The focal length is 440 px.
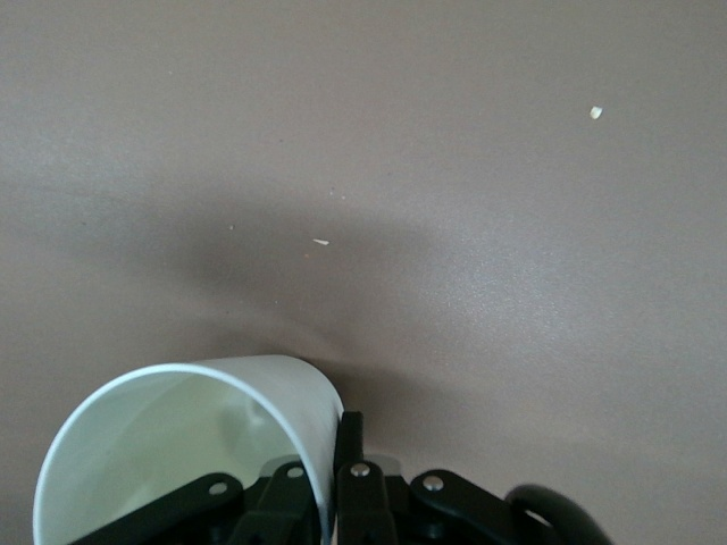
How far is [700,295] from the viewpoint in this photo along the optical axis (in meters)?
0.179

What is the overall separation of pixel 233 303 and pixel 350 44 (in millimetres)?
119

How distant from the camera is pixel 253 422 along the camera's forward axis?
191 millimetres

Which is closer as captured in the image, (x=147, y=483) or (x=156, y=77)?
(x=147, y=483)

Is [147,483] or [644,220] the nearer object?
[147,483]

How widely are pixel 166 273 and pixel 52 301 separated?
0.168 ft

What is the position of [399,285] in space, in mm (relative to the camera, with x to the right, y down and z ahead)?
(14, 5, 182)

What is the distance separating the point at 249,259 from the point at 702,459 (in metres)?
0.205

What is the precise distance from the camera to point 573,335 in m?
0.181

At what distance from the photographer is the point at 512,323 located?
18.1 centimetres

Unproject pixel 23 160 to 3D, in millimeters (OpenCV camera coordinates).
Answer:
(-146, -49, 186)

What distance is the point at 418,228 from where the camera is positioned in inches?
7.16

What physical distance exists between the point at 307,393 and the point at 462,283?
78mm

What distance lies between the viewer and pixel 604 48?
179mm

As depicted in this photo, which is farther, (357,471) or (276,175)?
(276,175)

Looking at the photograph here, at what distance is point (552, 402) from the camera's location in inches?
7.13

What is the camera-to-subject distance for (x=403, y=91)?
0.181 meters

